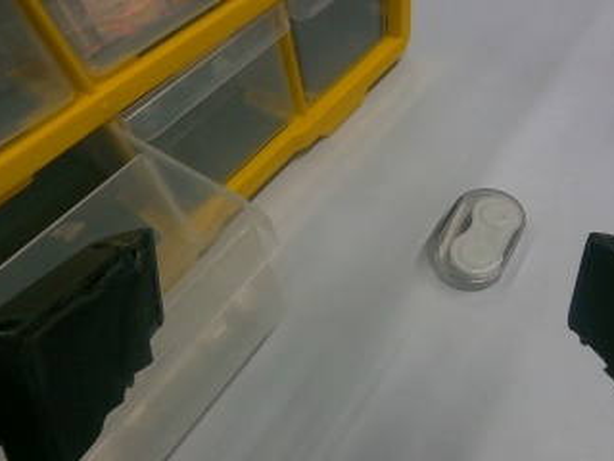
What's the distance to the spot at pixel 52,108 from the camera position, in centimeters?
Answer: Around 17.7 centimeters.
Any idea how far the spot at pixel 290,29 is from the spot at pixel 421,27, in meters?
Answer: Looks like 0.195 meters.
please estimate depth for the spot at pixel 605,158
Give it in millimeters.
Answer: Estimated at 267 millimeters.
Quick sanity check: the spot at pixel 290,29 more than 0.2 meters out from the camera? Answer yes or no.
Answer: Yes.
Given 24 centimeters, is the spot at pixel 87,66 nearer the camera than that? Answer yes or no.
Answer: Yes.
